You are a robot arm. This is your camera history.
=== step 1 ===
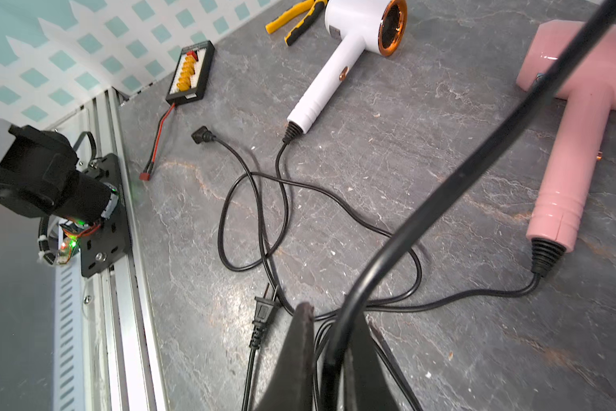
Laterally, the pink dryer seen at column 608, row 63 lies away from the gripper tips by 0.279 m to the right.
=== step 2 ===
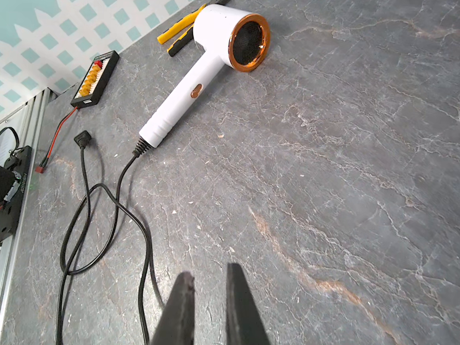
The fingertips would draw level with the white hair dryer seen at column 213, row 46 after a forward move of 0.351 m.
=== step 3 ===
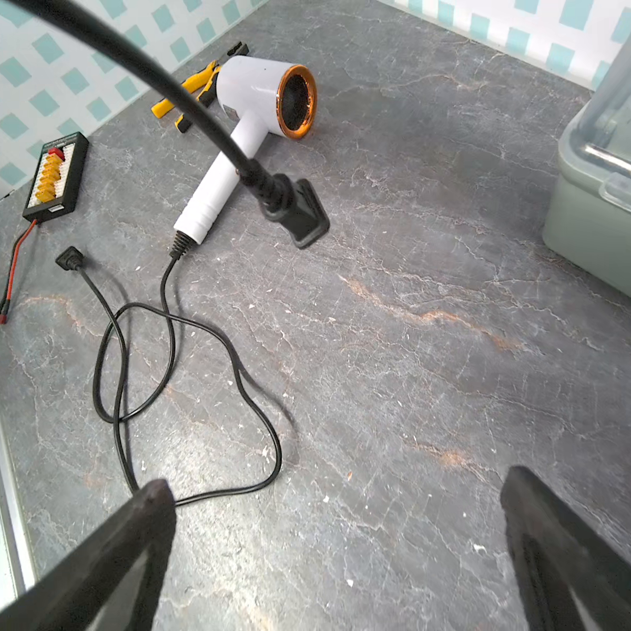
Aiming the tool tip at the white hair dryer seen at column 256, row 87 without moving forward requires 0.092 m to the left and 0.116 m up.
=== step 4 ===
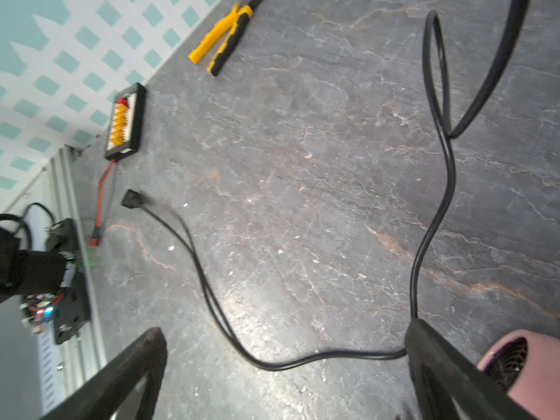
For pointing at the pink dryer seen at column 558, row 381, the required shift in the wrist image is down.
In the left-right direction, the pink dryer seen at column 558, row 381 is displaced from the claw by 0.145 m to the right.
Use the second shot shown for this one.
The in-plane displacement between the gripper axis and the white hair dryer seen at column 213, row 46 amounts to 0.009 m to the right and 0.028 m up.
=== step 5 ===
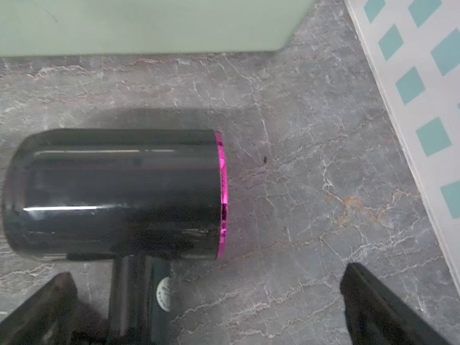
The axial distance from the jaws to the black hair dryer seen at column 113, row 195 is 0.049 m.
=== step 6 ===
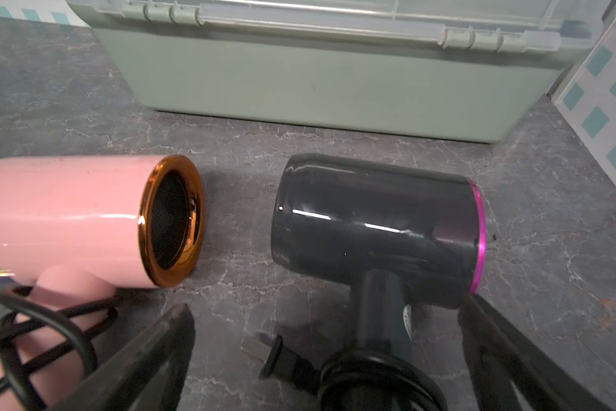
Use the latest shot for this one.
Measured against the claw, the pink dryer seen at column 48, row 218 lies left.
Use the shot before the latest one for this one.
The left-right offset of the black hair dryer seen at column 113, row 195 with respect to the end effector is 0.048 m to the left.
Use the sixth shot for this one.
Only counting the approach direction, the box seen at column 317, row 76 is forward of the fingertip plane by 0.190 m.
